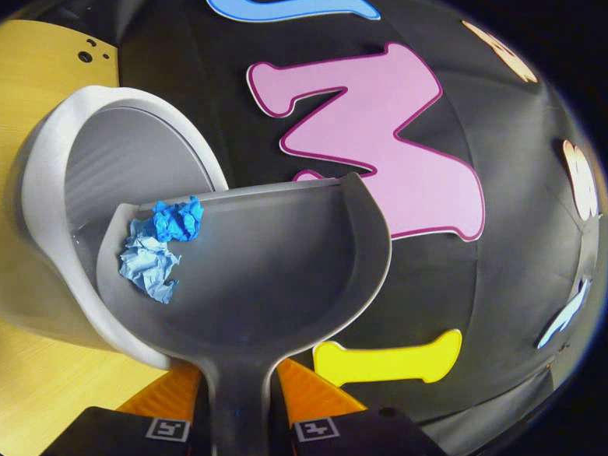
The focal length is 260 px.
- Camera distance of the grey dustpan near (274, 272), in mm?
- 170mm
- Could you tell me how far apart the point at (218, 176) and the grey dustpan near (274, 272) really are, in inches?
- 5.3in
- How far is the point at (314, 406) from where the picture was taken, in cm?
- 7.7cm
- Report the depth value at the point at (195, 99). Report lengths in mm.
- 351mm
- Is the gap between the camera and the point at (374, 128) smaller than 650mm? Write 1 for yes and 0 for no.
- 1
